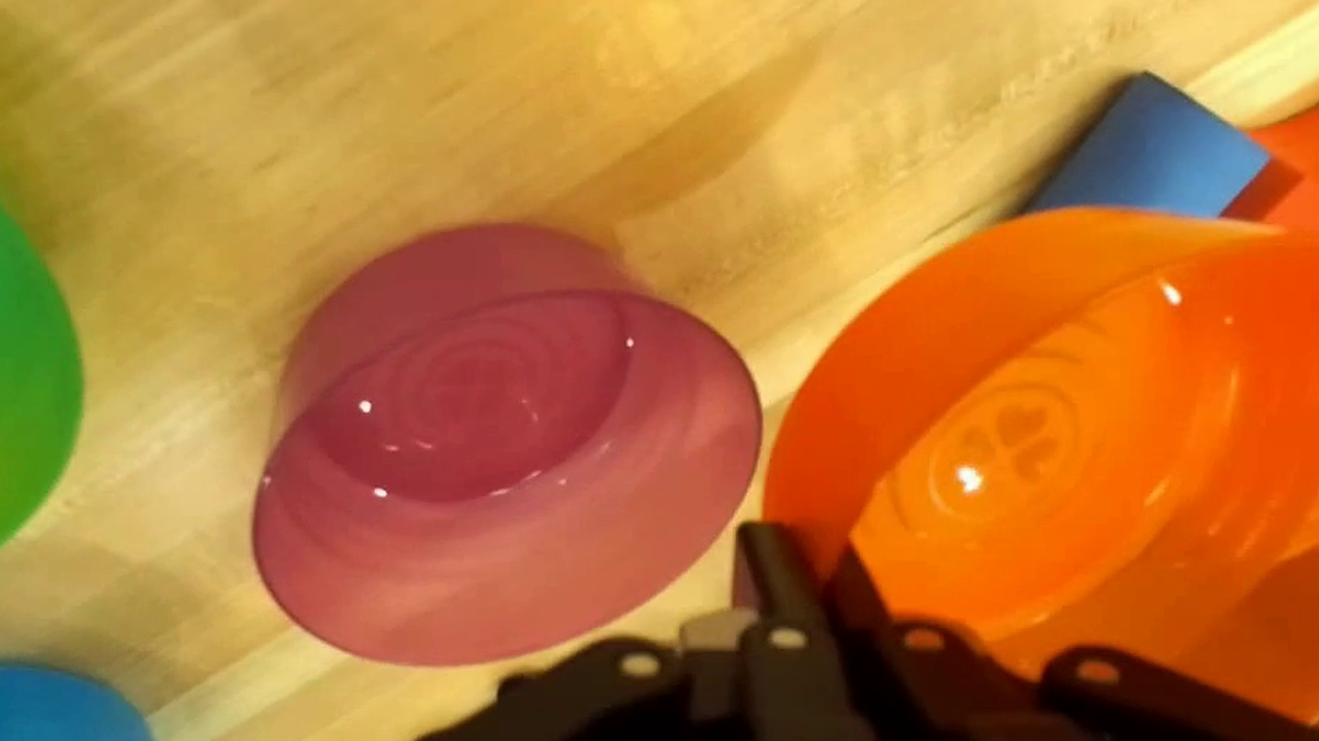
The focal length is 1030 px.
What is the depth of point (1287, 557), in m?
0.20
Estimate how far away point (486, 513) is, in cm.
29.1
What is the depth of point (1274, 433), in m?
0.19
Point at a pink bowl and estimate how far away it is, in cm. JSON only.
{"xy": [520, 444], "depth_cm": 28.3}
